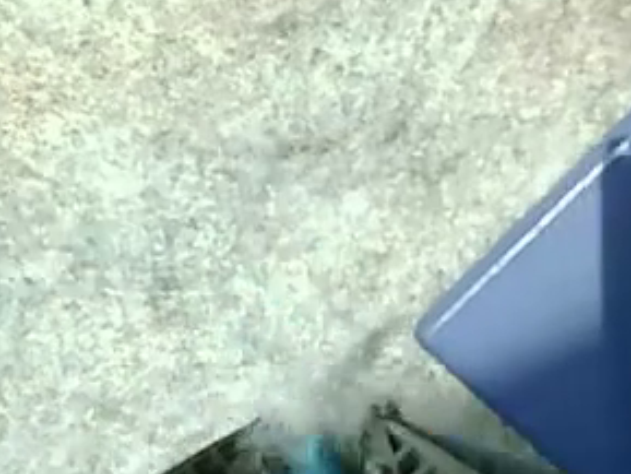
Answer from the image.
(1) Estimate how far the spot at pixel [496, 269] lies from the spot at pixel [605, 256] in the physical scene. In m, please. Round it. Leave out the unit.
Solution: 0.01
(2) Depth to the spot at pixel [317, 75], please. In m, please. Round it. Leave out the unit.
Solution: 0.10
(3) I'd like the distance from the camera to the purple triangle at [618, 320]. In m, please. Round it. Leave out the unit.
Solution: 0.11
